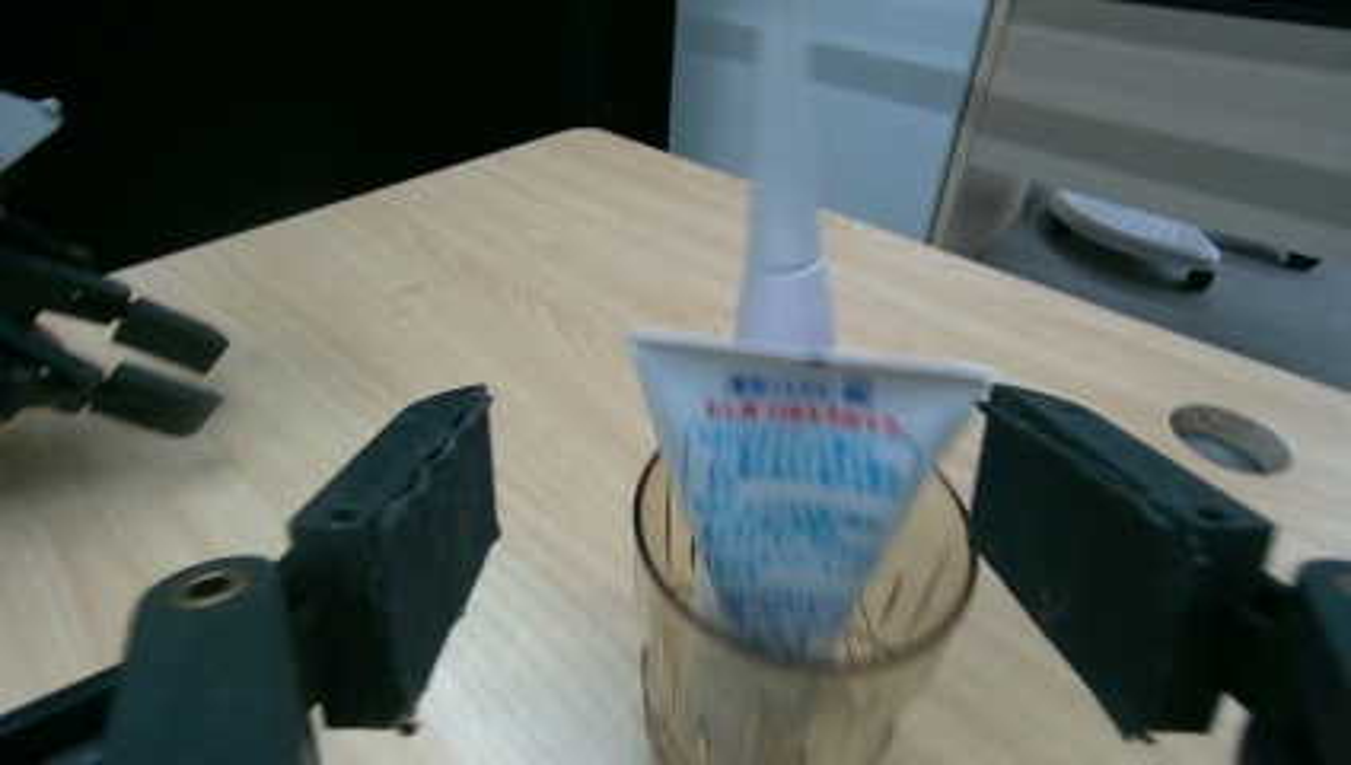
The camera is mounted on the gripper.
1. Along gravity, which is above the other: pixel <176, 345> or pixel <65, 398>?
pixel <65, 398>
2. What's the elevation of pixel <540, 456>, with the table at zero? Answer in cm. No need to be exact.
0
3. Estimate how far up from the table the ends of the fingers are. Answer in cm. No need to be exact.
15
